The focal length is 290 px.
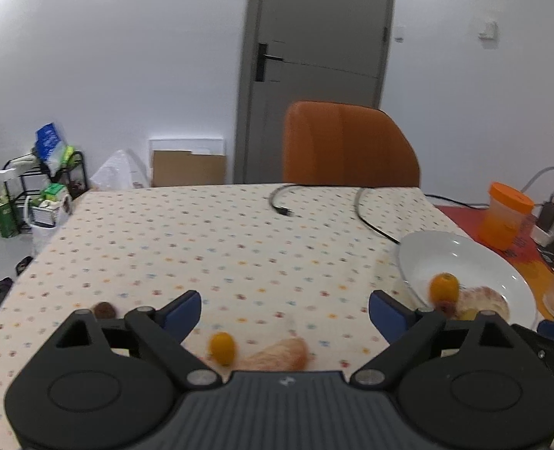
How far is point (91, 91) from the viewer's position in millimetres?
1321

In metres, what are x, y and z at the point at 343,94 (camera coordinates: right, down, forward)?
(0.406, -0.802, 1.604)

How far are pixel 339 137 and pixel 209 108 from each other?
108.4 centimetres

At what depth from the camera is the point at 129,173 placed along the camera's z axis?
1.423m

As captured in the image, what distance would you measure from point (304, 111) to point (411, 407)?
0.666m

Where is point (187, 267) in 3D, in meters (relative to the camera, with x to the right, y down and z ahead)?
(-0.105, 0.049, 0.321)

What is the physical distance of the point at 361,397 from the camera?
0.168ft

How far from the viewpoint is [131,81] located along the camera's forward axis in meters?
1.358

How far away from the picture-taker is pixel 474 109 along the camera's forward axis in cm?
91.2

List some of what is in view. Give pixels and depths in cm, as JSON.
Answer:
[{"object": "brown fruit", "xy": [105, 310], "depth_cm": 22.3}, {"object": "pomelo wedge", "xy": [280, 356], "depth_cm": 21.0}, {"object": "orange chair", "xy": [347, 146], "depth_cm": 74.3}, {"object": "plate", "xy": [455, 254], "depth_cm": 35.4}, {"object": "small orange fruit", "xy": [223, 348], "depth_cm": 21.3}]

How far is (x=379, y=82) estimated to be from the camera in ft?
5.198

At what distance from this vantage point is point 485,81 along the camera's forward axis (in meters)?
0.809

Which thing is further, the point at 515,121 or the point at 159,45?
the point at 159,45

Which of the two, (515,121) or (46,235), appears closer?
(515,121)

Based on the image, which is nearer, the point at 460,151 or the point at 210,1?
the point at 460,151

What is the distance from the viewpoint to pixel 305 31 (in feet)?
4.528

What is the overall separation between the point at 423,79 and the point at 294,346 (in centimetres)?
150.5

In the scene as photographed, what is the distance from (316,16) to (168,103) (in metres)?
1.005
